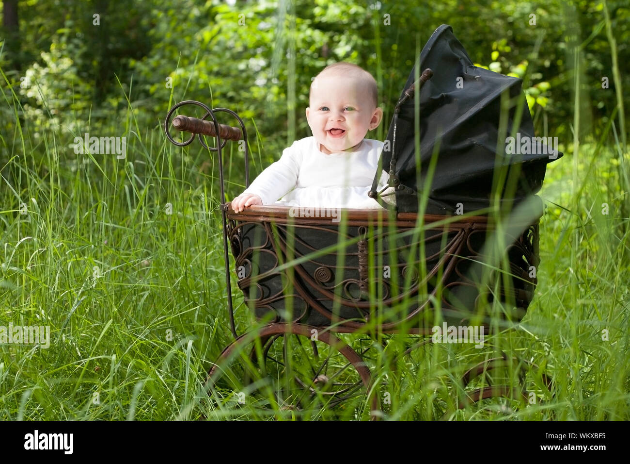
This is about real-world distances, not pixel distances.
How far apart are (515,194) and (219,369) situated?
0.99 m

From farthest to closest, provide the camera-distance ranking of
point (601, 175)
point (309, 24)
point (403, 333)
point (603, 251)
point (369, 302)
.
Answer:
point (309, 24), point (601, 175), point (603, 251), point (369, 302), point (403, 333)

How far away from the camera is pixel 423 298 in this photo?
1725 mm

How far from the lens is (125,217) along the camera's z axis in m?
2.86

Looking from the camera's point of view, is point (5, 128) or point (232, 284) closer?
point (232, 284)

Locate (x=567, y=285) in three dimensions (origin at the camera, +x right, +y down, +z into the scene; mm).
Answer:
(877, 184, 2223)

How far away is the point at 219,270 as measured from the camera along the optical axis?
2721 millimetres

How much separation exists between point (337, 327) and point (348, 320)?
83 mm

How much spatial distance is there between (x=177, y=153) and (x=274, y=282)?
2.31m

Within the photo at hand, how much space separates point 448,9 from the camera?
949 cm

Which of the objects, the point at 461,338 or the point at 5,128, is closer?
the point at 461,338

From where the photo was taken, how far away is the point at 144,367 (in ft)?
6.33

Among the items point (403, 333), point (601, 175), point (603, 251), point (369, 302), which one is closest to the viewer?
point (403, 333)

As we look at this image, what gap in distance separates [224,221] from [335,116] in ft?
1.58

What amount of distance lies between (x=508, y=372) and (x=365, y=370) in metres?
0.57

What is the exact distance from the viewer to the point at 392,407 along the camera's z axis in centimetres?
169

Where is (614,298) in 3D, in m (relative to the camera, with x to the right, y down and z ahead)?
(0.81, 0.18, 1.74)

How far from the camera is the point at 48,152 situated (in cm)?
229

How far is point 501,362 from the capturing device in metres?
1.97

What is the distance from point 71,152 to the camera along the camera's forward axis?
492cm

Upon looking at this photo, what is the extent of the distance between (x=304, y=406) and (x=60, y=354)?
0.81m

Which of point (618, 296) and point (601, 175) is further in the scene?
point (601, 175)

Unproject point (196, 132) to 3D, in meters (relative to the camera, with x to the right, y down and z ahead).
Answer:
(-0.36, -0.30, 1.95)
